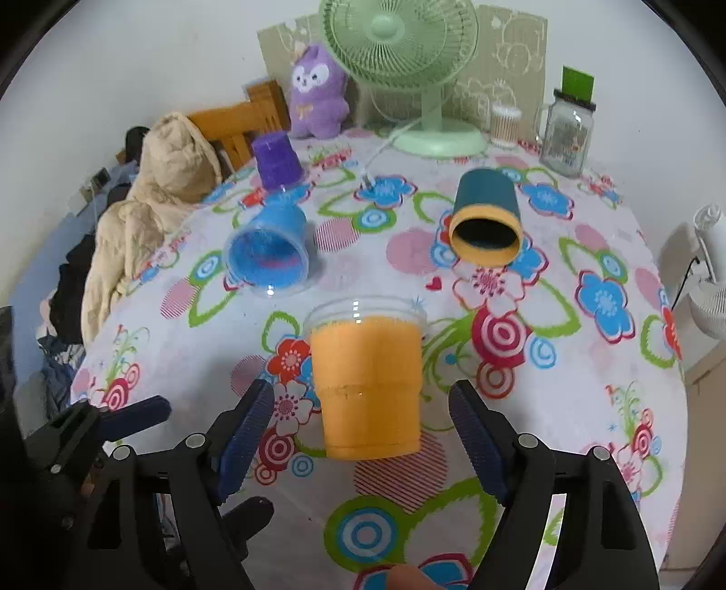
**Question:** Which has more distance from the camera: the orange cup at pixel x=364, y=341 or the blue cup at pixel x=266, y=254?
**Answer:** The blue cup is the more distant one.

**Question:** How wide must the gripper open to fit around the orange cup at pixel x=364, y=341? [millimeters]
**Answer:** Somewhere near 57 mm.

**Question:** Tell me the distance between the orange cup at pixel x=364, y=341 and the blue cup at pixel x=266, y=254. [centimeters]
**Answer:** Looks like 18.9 cm.

